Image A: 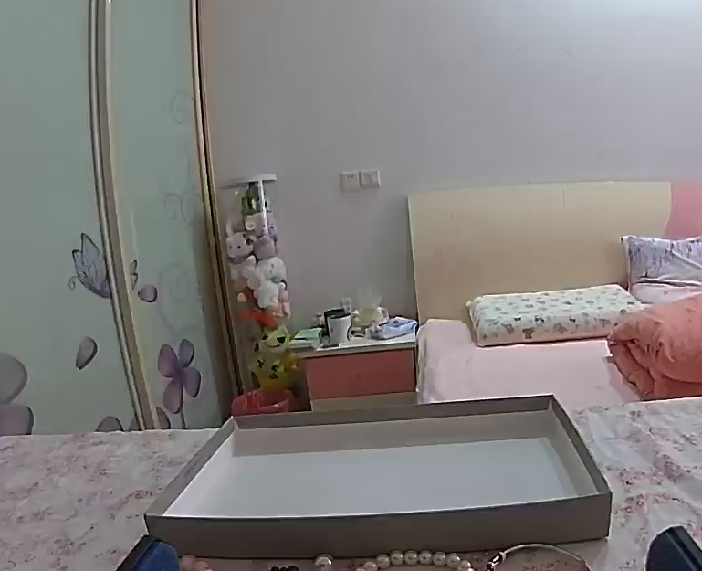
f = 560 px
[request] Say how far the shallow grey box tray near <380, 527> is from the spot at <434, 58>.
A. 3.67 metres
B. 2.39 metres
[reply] B. 2.39 metres
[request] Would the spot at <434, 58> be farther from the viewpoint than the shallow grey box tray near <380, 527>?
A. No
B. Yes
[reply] B. Yes
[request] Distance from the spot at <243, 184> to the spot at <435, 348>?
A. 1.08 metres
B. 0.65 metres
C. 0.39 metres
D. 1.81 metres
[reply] A. 1.08 metres
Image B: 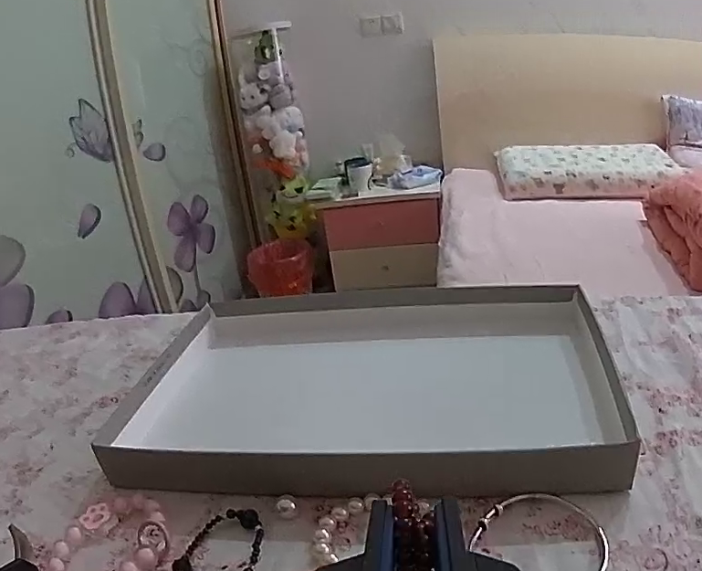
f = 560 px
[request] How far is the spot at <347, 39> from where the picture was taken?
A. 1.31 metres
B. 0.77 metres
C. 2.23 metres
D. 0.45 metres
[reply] C. 2.23 metres
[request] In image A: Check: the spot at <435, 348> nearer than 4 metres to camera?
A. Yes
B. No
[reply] A. Yes
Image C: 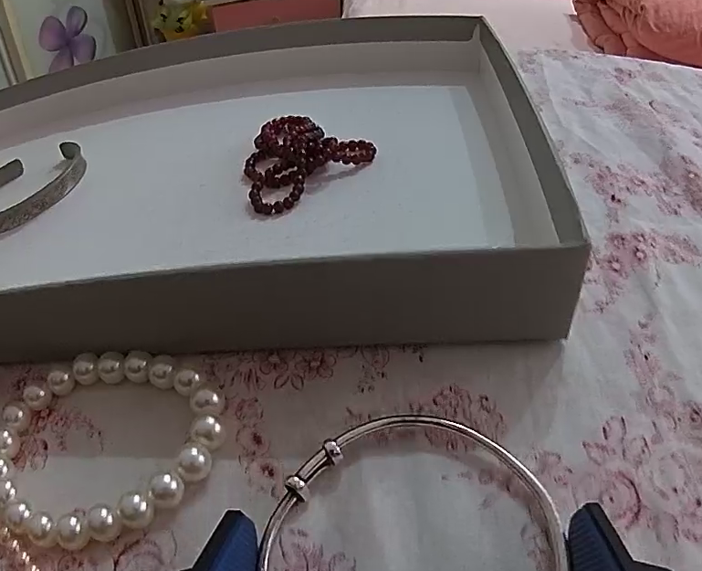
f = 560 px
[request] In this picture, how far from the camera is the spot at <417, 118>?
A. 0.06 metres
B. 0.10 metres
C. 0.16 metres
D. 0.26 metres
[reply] D. 0.26 metres
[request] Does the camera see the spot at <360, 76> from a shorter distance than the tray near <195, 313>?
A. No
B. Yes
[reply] A. No
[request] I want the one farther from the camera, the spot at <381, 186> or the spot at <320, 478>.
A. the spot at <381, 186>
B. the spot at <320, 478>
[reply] A. the spot at <381, 186>
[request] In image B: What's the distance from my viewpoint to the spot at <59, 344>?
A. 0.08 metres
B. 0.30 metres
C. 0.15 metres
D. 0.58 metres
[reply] D. 0.58 metres
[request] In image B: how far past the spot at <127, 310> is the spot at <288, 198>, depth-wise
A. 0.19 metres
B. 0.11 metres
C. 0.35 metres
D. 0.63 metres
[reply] D. 0.63 metres
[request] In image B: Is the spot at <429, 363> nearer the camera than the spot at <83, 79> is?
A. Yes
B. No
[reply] A. Yes
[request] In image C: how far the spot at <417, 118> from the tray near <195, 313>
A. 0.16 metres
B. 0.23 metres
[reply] A. 0.16 metres
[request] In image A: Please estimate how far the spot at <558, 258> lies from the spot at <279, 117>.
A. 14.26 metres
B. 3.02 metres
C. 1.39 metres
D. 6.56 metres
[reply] C. 1.39 metres
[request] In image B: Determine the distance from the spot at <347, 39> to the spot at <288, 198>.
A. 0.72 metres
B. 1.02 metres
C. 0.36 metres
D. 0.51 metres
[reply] A. 0.72 metres
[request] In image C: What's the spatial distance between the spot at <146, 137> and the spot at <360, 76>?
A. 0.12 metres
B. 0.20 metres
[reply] A. 0.12 metres
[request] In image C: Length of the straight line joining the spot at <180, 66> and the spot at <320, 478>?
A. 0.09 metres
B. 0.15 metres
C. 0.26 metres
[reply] C. 0.26 metres
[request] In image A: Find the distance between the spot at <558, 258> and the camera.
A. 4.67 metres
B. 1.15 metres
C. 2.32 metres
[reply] C. 2.32 metres
